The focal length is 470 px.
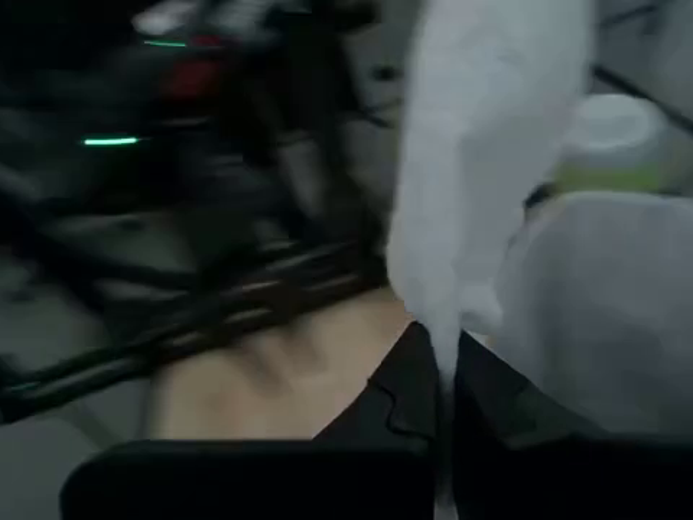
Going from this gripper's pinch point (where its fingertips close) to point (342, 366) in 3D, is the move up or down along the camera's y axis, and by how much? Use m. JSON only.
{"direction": "down", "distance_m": 0.124}

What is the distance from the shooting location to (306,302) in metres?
0.72

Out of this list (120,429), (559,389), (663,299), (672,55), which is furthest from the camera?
(672,55)

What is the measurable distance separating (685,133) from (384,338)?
1765 mm

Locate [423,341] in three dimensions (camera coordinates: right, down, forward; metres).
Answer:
(0.015, 0.016, 0.090)

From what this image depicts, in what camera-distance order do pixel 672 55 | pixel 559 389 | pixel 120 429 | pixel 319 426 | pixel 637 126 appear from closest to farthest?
pixel 559 389 → pixel 637 126 → pixel 319 426 → pixel 120 429 → pixel 672 55

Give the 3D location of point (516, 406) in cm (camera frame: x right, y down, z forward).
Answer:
(2.4, 2.1, 6.4)

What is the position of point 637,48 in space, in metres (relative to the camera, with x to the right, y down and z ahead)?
(1.461, -1.064, 2.239)

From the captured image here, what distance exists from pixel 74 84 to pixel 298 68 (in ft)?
1.01

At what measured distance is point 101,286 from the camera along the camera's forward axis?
640 millimetres

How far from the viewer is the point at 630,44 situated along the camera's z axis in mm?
2289

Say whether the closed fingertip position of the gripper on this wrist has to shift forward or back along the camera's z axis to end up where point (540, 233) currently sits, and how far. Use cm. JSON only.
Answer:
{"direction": "forward", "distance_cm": 19.6}

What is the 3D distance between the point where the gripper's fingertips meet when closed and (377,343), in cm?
54.2

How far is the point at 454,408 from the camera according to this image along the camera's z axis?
0.263 feet

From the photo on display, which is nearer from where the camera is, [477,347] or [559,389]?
[477,347]

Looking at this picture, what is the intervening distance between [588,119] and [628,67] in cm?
214.6

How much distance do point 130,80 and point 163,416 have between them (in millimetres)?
508

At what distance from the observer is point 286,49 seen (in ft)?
1.78

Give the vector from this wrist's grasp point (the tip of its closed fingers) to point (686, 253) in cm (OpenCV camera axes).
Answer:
(18.9, -2.3, 16.3)

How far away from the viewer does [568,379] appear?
0.33 m

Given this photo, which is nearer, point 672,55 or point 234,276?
point 234,276

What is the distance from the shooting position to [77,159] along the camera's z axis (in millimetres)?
284

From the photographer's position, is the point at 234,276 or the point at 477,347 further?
the point at 234,276

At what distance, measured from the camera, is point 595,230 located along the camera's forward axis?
297 mm

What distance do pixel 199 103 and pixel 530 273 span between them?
0.846ft

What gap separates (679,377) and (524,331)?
10.0 centimetres

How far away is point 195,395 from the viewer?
685mm
